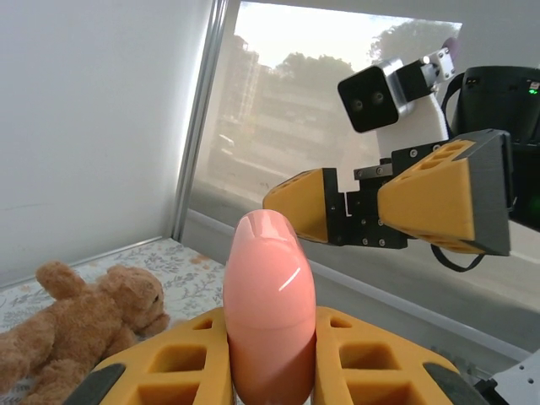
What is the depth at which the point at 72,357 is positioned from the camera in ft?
1.381

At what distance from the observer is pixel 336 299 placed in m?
0.861

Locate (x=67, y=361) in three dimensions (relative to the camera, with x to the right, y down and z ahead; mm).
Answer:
(-246, 197, 407)

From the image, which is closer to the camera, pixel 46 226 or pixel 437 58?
pixel 437 58

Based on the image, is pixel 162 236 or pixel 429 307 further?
pixel 162 236

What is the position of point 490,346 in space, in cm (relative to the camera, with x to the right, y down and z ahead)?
(48.9, 31.3, 71.6)

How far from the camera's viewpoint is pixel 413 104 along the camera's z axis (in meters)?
0.220

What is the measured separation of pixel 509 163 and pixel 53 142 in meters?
0.720

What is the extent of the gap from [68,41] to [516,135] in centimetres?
69.4

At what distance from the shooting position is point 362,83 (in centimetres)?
22.7

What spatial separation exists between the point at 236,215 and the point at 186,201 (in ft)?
0.495

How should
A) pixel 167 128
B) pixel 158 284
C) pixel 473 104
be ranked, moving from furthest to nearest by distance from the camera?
1. pixel 167 128
2. pixel 158 284
3. pixel 473 104

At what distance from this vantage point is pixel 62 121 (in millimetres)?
639

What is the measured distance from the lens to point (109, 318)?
48.2cm

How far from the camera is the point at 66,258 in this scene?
0.749 metres

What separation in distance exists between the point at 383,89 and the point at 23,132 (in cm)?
63.2

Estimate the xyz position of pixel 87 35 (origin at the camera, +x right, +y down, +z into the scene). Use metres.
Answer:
(-0.339, -0.316, 0.622)

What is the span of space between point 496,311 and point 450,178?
75.6 centimetres

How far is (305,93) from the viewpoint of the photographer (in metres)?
0.835

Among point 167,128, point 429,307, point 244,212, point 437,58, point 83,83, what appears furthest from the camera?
point 244,212

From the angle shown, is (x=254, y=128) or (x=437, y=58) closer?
(x=437, y=58)

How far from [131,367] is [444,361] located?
59 mm

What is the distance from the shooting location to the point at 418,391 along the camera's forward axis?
0.054 meters
